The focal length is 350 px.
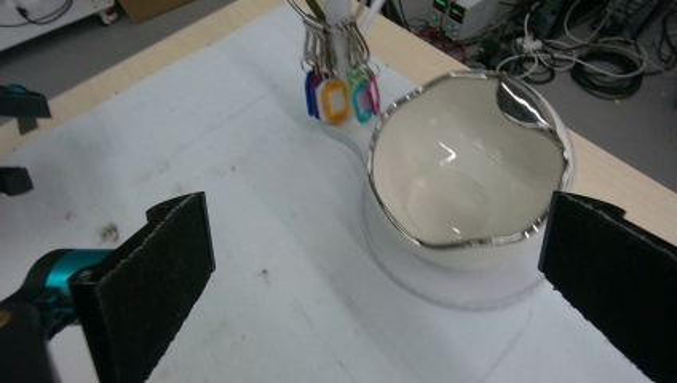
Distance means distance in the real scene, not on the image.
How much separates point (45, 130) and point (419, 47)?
0.464 m

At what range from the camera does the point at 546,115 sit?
0.665 ft

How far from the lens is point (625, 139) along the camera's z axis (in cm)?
106.7

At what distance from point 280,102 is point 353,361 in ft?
0.887

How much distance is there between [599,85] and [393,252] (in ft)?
4.263

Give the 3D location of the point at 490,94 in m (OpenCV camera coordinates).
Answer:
(0.105, -0.066, 0.237)

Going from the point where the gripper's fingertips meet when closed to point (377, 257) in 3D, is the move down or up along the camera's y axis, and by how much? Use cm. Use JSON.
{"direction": "down", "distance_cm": 4.7}

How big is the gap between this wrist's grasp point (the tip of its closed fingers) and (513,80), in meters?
0.172

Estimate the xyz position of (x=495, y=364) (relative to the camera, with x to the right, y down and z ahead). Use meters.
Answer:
(0.111, 0.123, 0.243)

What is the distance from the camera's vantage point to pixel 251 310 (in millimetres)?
276

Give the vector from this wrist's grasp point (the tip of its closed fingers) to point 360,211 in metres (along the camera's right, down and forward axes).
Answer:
(0.011, 0.012, 0.199)

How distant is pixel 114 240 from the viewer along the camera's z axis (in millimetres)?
318

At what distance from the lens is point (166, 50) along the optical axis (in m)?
0.480

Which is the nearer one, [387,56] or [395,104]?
[395,104]

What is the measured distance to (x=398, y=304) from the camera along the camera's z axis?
0.882ft

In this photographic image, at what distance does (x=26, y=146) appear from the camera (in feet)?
1.271

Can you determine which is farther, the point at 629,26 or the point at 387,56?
the point at 629,26

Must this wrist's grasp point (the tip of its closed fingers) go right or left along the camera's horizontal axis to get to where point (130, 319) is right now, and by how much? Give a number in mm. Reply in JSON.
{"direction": "left", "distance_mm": 45}

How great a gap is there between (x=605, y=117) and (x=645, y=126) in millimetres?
111

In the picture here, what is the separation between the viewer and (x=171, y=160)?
35.9 centimetres

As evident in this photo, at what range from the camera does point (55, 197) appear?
34.8 cm

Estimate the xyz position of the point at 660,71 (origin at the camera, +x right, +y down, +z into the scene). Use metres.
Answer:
(1.101, -0.411, 1.181)

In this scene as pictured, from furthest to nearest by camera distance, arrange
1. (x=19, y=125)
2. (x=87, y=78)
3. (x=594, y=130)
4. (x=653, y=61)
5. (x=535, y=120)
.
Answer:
(x=87, y=78)
(x=653, y=61)
(x=594, y=130)
(x=19, y=125)
(x=535, y=120)

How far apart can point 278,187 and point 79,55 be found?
64.56 inches

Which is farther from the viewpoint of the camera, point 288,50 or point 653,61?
point 653,61

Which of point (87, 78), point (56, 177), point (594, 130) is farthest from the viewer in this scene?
point (87, 78)

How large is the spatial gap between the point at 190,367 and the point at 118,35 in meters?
1.709
